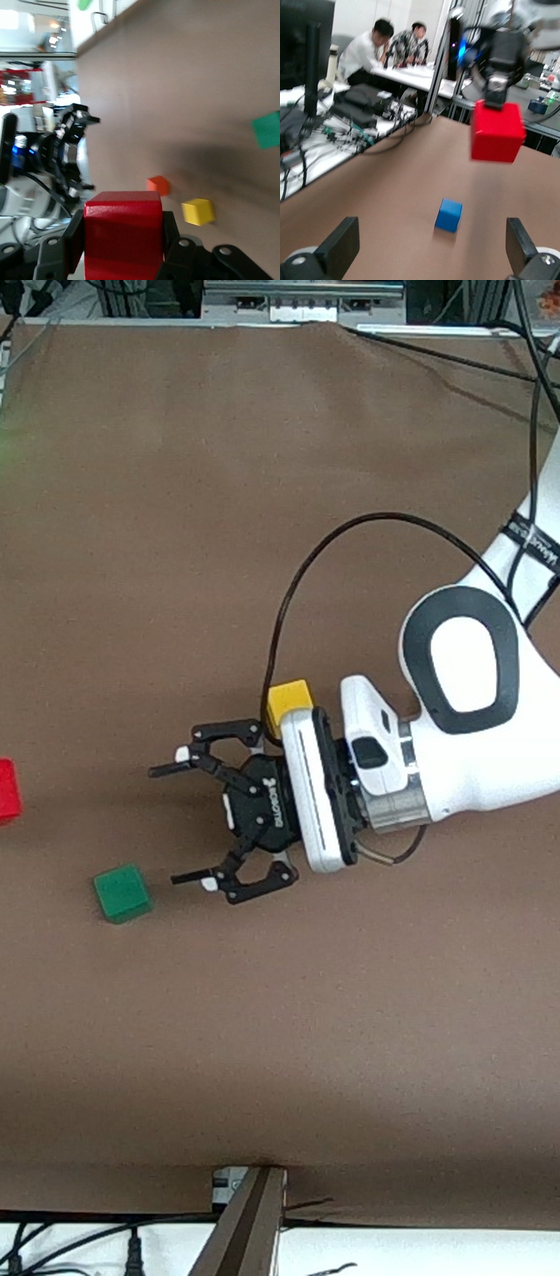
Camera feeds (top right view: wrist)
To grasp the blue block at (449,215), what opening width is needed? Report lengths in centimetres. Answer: 4.9cm
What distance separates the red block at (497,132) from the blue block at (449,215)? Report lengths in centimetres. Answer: 29.5cm
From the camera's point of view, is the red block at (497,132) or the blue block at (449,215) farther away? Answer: The blue block
